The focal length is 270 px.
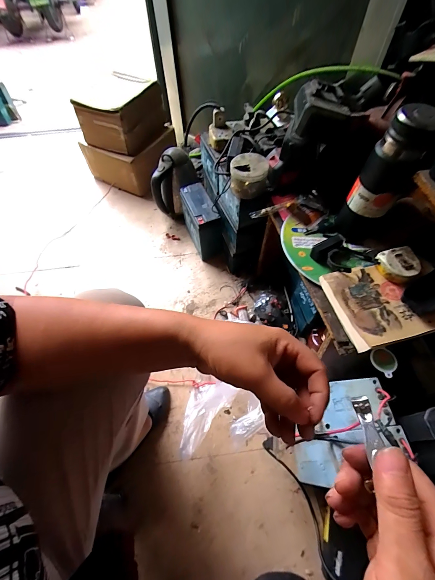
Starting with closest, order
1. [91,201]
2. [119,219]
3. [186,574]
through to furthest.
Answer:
1. [186,574]
2. [119,219]
3. [91,201]

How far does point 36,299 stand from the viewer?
0.285 m

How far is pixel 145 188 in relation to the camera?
1037 mm

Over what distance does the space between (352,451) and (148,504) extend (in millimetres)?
578

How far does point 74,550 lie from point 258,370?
30.7 centimetres

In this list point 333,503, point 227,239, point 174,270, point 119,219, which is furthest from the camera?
point 119,219

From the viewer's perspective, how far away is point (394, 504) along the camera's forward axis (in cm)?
15.1

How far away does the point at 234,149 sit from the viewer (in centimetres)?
69.5

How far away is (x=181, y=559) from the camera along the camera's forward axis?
1.751 ft

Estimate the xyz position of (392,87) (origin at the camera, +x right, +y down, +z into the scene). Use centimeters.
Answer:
(38.4, -44.5, 59.9)

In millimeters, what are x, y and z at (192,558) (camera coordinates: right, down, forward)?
(-49, 525, 534)

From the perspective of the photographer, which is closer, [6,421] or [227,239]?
[6,421]

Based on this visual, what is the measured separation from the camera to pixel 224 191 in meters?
0.703

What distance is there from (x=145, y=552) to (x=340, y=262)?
69.1cm

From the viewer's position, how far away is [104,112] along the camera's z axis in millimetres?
863

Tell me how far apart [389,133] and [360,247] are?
0.709ft

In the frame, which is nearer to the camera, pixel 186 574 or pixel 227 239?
pixel 186 574

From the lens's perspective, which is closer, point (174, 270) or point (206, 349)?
point (206, 349)

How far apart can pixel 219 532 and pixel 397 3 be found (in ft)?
3.667

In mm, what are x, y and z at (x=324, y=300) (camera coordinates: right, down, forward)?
(202, 20, 514)

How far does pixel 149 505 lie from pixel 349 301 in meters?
0.593

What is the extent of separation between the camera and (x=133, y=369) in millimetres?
280

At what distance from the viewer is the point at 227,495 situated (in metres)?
0.589
